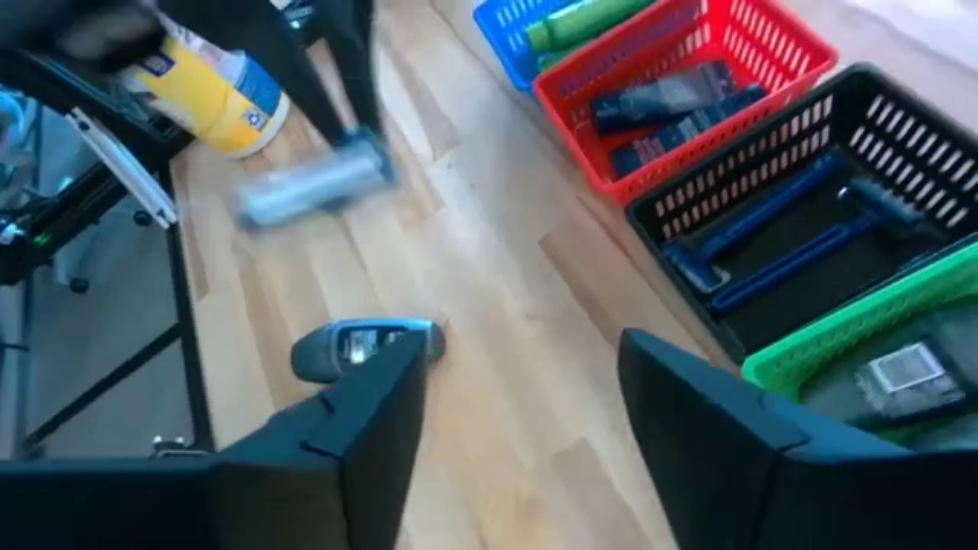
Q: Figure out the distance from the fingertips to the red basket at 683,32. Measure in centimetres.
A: Around 33.9 centimetres, I'd say.
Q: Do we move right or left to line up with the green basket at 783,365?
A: It's right for the green basket at 783,365.
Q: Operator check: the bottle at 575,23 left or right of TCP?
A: Right.
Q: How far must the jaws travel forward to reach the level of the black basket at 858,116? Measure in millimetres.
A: Approximately 205 millimetres.
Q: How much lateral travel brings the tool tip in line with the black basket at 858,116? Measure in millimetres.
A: 205 millimetres right, approximately.
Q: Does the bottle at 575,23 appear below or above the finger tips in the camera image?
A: In the camera image, the bottle at 575,23 is above the finger tips.
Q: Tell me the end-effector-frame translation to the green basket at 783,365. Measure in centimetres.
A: Move the gripper 13.7 centimetres right, 7.5 centimetres down and 12.0 centimetres forward.
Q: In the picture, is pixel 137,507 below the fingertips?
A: Yes.
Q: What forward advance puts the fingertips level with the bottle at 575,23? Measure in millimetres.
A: 325 millimetres forward.
